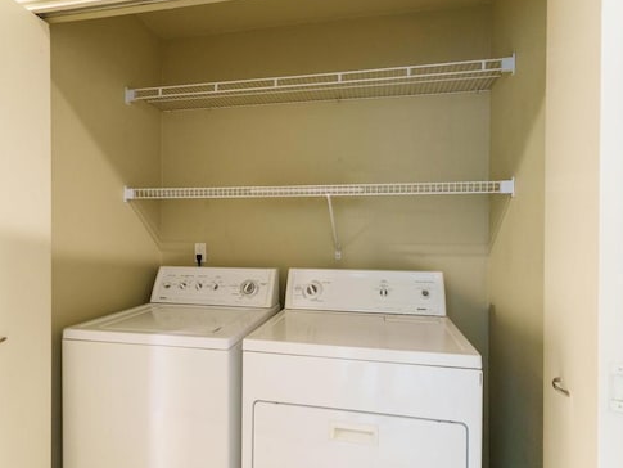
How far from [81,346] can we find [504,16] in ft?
7.62

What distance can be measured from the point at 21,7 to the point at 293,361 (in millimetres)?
1433

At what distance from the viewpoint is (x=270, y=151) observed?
2.19 m

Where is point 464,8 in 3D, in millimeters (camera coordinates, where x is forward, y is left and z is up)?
(1995, -804, 1186)

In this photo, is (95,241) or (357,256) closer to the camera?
(95,241)

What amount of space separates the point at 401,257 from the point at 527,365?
0.80 m

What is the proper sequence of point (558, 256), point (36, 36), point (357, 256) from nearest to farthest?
point (558, 256)
point (36, 36)
point (357, 256)

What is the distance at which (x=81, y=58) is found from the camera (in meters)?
1.66

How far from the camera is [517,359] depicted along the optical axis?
1520 mm

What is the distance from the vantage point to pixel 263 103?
218 cm

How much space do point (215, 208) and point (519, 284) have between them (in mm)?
1630

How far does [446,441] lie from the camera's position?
1.16 metres

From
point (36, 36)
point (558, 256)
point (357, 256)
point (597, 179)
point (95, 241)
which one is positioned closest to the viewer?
point (597, 179)

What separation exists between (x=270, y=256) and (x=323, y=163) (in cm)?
61

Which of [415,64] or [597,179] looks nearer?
[597,179]

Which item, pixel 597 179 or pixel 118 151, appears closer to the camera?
pixel 597 179

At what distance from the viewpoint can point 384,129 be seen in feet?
6.77

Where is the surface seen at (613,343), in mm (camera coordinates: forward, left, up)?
(766, -615, -225)

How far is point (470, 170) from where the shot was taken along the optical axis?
6.53ft

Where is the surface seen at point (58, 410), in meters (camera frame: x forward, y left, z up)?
(1.51, 1.04, -0.73)

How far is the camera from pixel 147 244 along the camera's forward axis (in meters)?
2.15

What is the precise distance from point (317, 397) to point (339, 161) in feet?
4.27

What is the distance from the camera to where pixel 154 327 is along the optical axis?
1511 mm
